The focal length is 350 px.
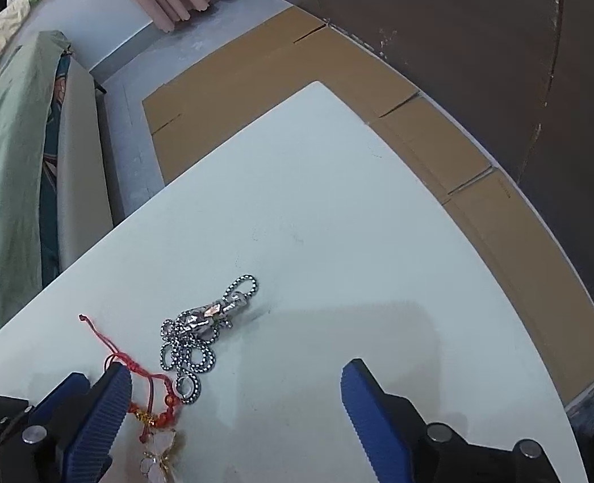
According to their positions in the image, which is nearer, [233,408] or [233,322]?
[233,408]

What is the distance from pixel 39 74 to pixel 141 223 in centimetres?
99.0

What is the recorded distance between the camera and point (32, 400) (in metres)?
0.210

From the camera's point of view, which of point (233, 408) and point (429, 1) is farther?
point (429, 1)

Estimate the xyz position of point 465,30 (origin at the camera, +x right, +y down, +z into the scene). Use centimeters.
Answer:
(31.1, -36.7, 47.9)

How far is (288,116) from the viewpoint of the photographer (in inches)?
9.11

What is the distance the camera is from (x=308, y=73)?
0.912m

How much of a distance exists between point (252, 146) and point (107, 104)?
4.637ft

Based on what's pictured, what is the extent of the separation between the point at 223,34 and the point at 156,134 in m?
0.518

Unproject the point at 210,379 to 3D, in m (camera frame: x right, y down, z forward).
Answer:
(-0.046, 0.075, 0.177)

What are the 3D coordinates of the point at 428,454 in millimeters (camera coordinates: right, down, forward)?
(34, 49, 68)

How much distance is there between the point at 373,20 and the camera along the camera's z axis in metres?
0.739

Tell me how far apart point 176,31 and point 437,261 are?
65.07 inches

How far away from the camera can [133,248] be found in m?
0.234

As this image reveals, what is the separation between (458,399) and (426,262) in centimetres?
6.7

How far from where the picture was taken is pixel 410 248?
0.170 metres

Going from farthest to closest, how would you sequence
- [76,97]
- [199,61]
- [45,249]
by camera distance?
[199,61]
[76,97]
[45,249]

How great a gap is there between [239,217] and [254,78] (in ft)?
2.980

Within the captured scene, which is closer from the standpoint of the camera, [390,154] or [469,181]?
[390,154]

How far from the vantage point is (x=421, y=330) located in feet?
0.502

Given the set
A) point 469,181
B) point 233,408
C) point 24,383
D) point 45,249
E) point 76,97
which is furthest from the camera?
point 76,97

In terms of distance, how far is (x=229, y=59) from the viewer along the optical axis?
1075 mm

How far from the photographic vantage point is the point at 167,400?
0.177 m
